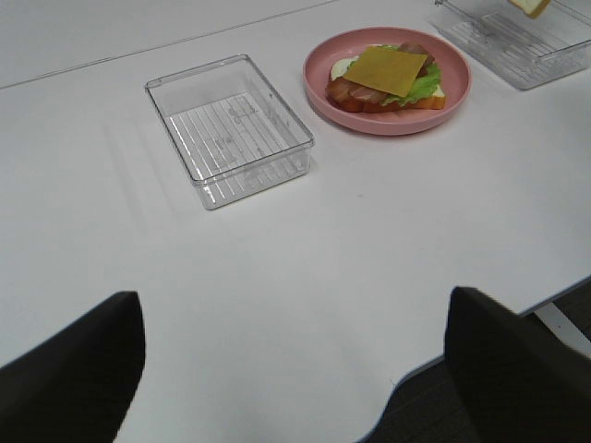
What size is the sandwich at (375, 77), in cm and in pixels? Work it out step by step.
Actual size ≈ 13.6 cm
Opposite edges: (329, 80), (441, 75)
Size in the image = √((441 - 329)² + (80 - 75)²) = 112 px
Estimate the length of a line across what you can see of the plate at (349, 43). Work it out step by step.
Actual size ≈ 20.3 cm
Opposite edges: (304, 81), (470, 81)
Size in the image = 470 - 304 = 166 px
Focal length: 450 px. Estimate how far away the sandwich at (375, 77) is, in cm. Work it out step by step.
Depth = focal length · actual size / size in the image = 450 · 13.6 / 112 = 54.6 cm
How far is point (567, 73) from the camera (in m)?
0.596
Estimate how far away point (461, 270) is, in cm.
41.2
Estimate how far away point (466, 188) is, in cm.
47.7
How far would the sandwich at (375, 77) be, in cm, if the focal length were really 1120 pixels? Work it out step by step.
Depth = focal length · actual size / size in the image = 1120 · 13.6 / 112 = 136.0 cm
